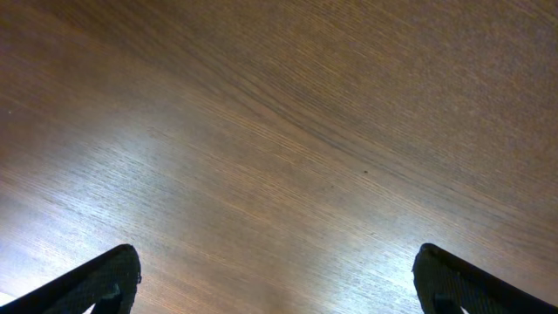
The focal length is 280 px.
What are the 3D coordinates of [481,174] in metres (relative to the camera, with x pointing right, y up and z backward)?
(0.191, -0.016, -0.266)

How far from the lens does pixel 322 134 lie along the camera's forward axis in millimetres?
268

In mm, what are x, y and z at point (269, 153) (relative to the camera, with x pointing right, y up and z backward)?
(-10, 4, -279)

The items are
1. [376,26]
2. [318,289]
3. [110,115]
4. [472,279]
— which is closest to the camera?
[472,279]

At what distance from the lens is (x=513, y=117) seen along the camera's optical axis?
0.246 metres

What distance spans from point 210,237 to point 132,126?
144mm

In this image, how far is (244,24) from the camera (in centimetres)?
24.2

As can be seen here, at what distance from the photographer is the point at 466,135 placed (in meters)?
0.255

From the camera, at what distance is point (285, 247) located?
0.314 meters

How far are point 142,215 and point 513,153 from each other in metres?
0.381

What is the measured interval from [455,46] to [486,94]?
0.051m

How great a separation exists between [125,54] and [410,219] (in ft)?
1.048

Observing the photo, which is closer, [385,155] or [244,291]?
[385,155]

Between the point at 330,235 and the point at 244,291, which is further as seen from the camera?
the point at 244,291

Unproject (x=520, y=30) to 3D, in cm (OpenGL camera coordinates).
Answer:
(19.2, 10.2, -22.4)

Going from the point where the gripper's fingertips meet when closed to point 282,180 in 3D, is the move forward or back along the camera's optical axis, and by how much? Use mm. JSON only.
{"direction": "forward", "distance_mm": 192}

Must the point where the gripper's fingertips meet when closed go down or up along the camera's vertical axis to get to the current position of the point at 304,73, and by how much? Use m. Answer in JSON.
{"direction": "up", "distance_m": 0.108}

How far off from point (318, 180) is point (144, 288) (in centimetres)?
26.5

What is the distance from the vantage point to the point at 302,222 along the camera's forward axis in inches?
11.87

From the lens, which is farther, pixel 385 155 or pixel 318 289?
pixel 318 289

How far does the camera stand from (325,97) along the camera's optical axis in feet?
0.840

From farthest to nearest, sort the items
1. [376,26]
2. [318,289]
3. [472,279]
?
[318,289] > [376,26] > [472,279]

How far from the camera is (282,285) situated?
13.07 inches

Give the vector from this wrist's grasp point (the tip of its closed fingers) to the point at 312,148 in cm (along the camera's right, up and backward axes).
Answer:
(3.2, 4.2, -17.8)

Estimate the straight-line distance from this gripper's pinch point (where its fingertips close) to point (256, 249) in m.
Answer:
0.235

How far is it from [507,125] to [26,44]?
1.479 feet

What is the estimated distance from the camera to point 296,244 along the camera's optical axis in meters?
0.311
